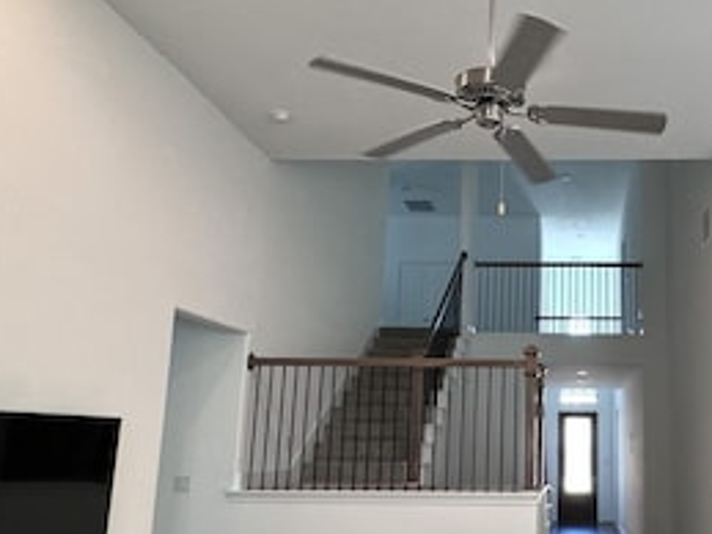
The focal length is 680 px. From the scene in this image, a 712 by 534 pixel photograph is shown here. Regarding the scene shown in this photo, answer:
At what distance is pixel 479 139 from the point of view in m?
4.72

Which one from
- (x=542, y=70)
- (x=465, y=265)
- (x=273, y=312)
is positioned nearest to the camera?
(x=542, y=70)

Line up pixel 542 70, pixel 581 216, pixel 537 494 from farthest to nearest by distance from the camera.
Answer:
1. pixel 581 216
2. pixel 537 494
3. pixel 542 70

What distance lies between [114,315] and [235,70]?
62.3 inches

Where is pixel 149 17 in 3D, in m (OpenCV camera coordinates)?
(-0.95, -1.26, 4.12)

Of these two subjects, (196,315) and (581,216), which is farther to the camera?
(581,216)

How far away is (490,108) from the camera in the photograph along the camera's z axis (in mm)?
2501

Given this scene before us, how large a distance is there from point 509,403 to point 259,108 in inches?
197

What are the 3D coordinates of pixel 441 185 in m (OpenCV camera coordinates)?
(1.38, -1.18, 10.31)

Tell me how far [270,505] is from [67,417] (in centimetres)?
201

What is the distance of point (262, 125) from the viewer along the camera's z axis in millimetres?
5209

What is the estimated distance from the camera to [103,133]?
3989mm

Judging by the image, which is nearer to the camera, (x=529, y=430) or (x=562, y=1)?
(x=562, y=1)

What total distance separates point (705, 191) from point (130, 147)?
4041mm

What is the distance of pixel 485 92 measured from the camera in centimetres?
240

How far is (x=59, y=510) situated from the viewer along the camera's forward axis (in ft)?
11.0

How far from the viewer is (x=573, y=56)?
371 centimetres

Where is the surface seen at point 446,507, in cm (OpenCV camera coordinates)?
(65, 167, 463)

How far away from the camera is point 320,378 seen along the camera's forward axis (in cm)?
692

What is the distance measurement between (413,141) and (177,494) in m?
3.50

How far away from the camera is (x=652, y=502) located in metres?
7.20

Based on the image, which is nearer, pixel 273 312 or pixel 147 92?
pixel 147 92

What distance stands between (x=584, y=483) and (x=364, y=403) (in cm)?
806
